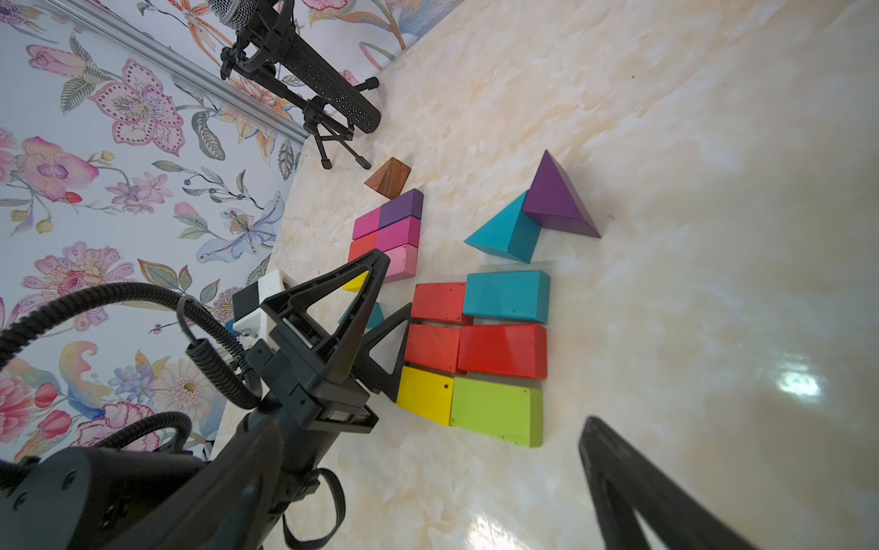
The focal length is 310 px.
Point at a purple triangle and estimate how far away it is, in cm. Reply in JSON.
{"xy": [554, 207], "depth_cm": 18.6}
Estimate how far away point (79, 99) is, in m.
0.586
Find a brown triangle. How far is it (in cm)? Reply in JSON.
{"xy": [386, 182], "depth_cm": 35.9}
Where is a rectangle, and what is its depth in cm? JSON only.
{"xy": [499, 411], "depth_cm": 19.0}
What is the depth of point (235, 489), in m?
0.067
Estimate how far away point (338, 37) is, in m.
0.552
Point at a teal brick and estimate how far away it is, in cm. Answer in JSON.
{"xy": [511, 294], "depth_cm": 20.6}
